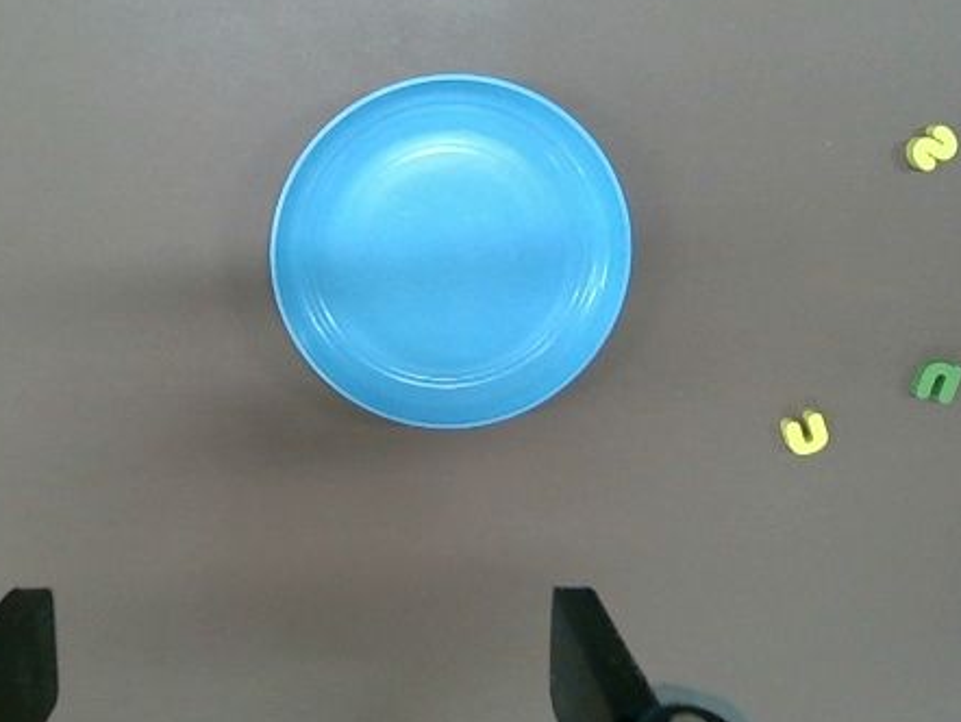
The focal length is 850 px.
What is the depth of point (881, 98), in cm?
46.7
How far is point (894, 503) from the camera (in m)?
0.52
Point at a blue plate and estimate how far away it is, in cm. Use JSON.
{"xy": [451, 240], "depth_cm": 47.7}
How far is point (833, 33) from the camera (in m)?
0.46
